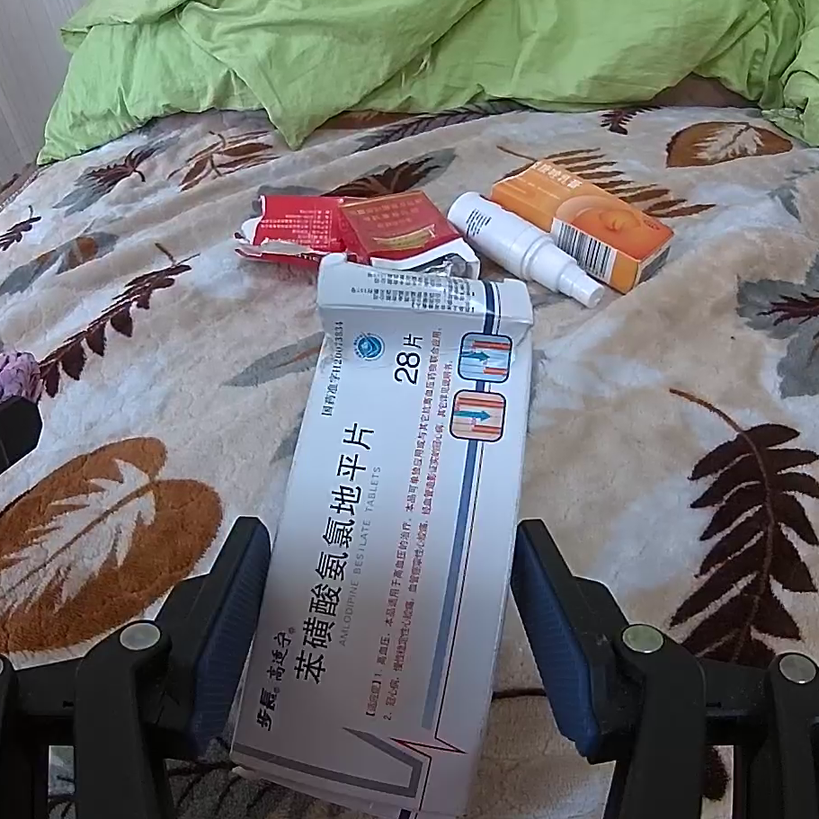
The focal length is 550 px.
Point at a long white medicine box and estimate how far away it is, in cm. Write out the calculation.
Pixel: (406, 529)
Opposite edges: (280, 515), (510, 562)
Size in pixels = sqrt((510 - 280)^2 + (562 - 515)^2) = 235 px
True size ≈ 4.9 cm
Depth = focal length * true size / size in pixels = 550 * 4.9 / 235 = 11.5 cm
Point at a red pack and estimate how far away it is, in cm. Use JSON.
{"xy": [361, 232], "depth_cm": 29.8}
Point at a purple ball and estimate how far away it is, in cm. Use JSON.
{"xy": [4, 380], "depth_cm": 15.1}
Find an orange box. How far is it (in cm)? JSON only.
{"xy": [586, 218], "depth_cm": 28.0}
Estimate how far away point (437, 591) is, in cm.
10.5
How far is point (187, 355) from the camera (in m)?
0.29
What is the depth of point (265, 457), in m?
0.23
